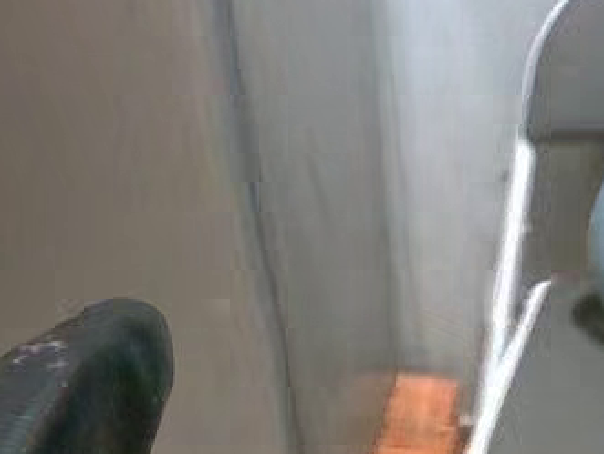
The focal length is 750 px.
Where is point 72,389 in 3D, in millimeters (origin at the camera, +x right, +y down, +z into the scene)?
(-22, 16, 73)

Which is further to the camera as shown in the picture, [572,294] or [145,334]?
[572,294]

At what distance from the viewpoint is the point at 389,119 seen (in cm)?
91.8

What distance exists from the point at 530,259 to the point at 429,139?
0.201m

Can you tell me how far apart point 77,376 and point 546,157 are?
29.30 inches

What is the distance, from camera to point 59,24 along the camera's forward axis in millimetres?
440

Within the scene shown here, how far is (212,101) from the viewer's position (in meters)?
0.451

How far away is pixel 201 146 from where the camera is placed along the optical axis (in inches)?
17.92

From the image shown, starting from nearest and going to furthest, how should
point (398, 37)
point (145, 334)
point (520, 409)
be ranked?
point (145, 334)
point (520, 409)
point (398, 37)

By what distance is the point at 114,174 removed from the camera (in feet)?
1.570

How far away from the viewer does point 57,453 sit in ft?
0.222

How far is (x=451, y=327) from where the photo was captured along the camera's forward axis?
102.1 cm

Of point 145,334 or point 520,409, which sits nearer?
point 145,334

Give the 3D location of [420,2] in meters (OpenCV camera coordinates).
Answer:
(0.133, -0.248, 0.853)

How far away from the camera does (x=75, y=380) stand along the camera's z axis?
0.074 metres

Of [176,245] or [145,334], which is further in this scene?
[176,245]

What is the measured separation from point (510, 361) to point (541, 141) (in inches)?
8.78

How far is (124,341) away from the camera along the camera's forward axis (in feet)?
0.286

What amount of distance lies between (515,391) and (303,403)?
0.197 meters

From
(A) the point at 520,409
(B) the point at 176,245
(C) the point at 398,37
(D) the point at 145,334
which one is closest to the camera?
(D) the point at 145,334

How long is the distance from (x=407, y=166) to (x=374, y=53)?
14.5 centimetres

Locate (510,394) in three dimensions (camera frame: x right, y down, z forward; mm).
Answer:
(188, 152, 657)

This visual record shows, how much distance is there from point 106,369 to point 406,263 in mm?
919
